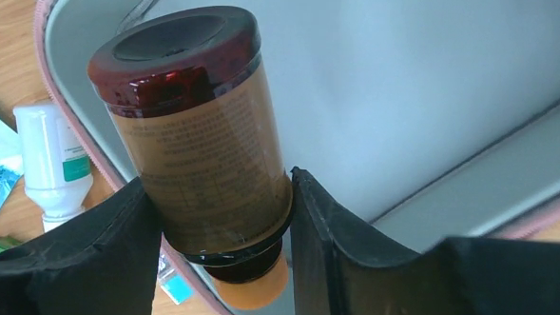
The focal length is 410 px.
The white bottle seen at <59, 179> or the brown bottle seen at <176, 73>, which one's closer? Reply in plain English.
For the brown bottle seen at <176, 73> versus the white bottle seen at <59, 179>, closer to the camera is the brown bottle.

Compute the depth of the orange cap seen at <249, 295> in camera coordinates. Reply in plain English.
From the lens, the orange cap seen at <249, 295> is about 13.7 cm away.

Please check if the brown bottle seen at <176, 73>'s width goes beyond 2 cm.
Yes

